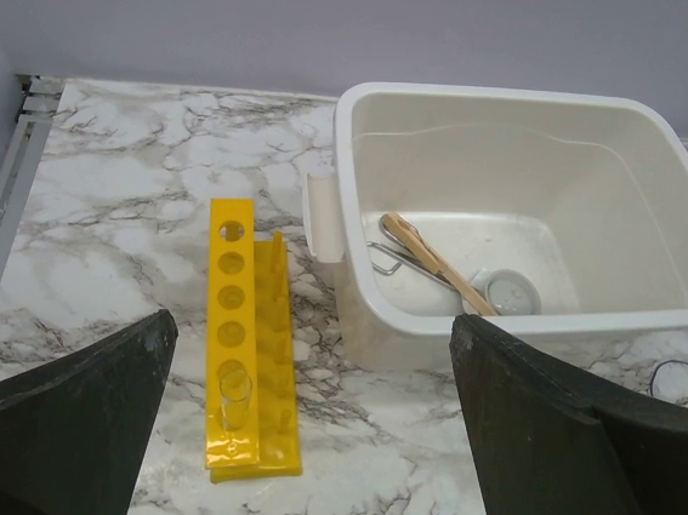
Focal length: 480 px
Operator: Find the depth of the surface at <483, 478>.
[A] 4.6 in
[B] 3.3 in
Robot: A
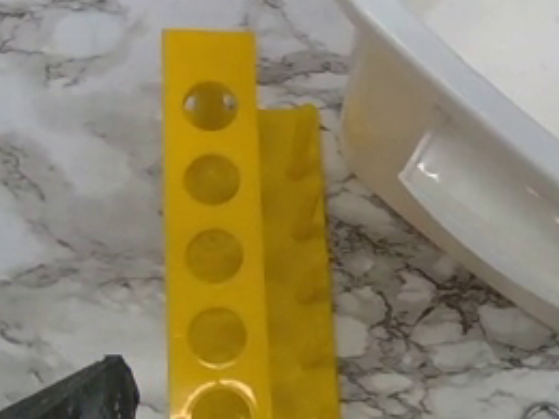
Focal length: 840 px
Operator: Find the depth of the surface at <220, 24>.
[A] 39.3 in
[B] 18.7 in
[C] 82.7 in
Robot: B
